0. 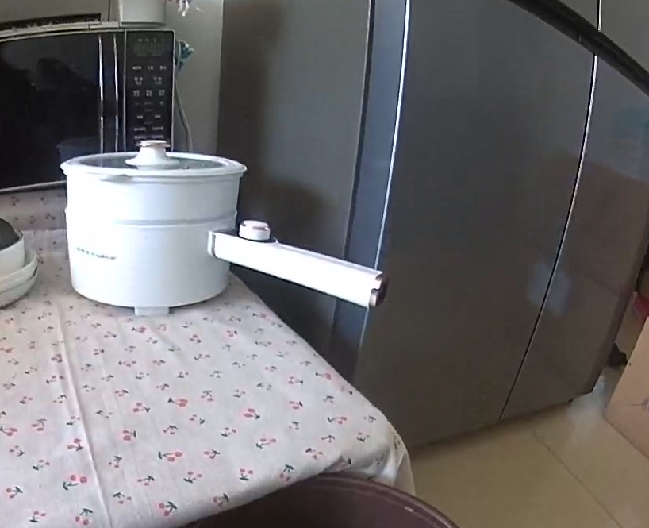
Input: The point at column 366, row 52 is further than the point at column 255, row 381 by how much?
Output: 12.5 centimeters
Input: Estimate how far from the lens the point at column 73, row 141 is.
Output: 66.3 centimeters
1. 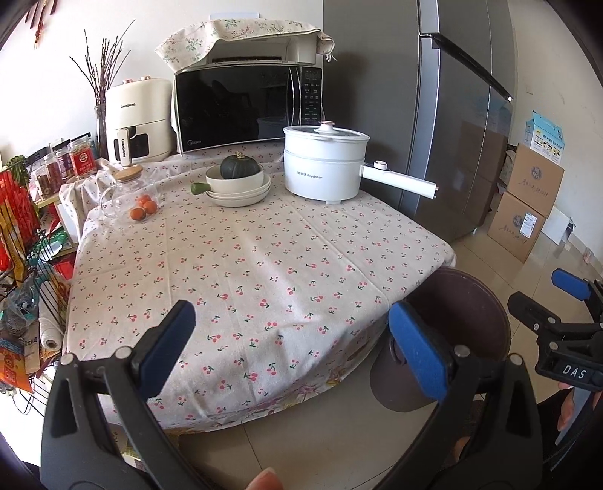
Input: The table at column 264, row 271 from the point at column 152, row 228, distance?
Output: 31.4 centimeters
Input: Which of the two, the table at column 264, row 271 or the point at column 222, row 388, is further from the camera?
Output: the table at column 264, row 271
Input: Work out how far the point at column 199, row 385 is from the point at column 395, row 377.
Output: 34.6 centimeters
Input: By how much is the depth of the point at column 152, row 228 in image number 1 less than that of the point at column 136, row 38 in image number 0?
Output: 16.7 centimeters
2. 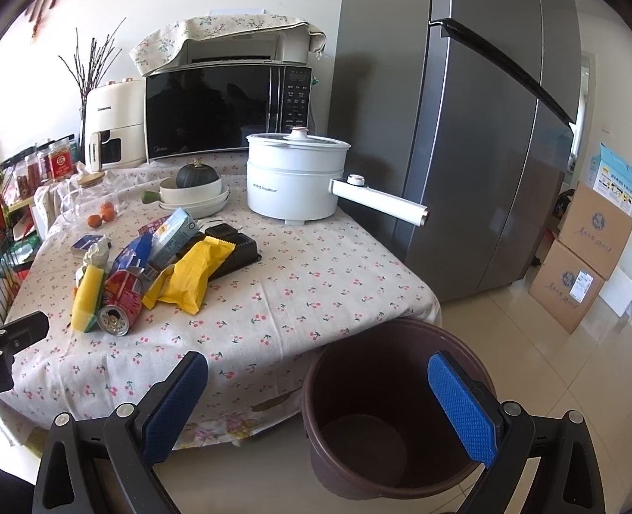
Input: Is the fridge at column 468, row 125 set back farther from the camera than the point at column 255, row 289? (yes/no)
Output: yes
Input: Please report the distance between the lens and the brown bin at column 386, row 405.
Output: 45.1 centimeters
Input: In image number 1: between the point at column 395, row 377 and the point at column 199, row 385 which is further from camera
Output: the point at column 395, row 377
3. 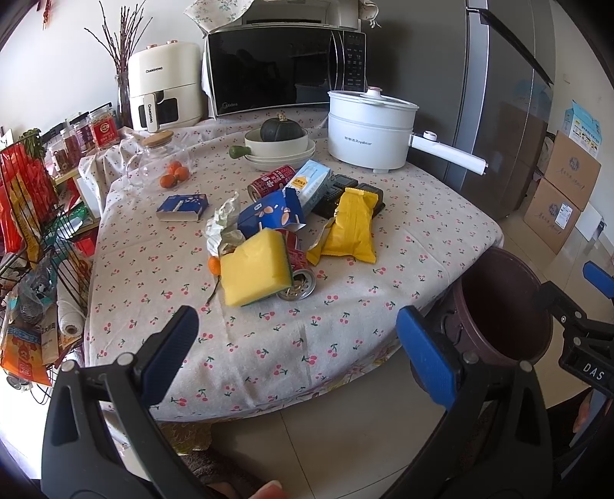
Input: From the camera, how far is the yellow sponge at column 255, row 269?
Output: 23.0 centimeters
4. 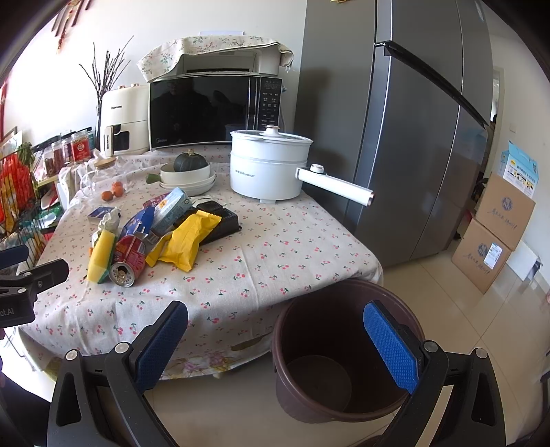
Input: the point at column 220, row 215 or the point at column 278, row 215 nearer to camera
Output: the point at column 220, row 215
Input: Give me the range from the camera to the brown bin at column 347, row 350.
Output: 44.8 centimeters
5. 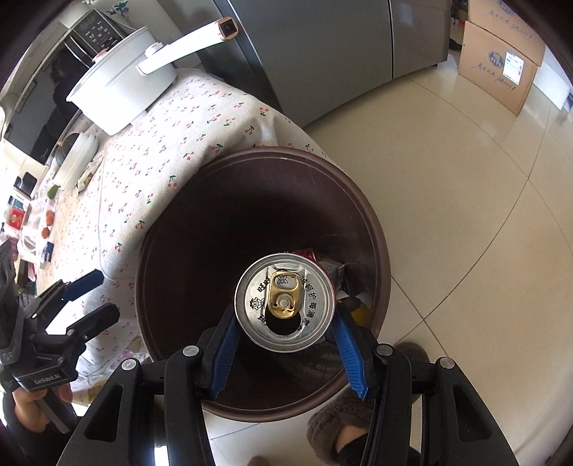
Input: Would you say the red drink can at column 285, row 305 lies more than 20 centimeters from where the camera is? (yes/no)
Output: no
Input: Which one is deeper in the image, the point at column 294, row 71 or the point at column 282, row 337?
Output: the point at column 294, row 71
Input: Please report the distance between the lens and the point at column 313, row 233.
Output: 33.9 centimeters
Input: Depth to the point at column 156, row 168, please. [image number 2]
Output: 62.8 centimeters
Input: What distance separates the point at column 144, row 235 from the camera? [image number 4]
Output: 31.8 centimeters
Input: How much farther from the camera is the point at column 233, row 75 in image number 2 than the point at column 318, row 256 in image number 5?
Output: 13.7 centimeters
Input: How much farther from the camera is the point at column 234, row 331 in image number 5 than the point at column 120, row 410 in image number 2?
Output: 4.3 centimeters
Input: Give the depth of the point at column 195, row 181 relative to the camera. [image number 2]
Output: 52.7 centimeters
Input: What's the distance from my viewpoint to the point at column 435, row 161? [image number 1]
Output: 54.9 centimeters
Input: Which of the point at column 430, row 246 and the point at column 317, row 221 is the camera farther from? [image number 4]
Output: the point at column 430, row 246
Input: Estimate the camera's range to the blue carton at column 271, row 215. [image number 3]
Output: 32.3 centimeters
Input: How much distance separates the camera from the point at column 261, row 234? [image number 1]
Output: 46.0 centimeters
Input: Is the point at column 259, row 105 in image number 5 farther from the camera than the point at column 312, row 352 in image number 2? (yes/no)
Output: no
